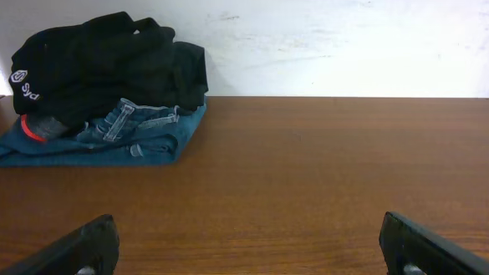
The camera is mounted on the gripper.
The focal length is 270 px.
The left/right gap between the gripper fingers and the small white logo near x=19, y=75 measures 31 centimetres to the left.
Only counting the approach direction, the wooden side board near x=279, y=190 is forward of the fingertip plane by 22 centimetres.
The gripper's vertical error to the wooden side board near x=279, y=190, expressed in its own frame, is 16 centimetres down.
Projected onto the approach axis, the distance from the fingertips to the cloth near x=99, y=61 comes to 30 centimetres.
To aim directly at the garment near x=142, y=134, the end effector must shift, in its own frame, down.
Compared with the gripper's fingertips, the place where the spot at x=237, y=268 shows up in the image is lower.
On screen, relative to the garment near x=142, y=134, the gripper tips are lower.
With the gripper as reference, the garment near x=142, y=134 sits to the left.
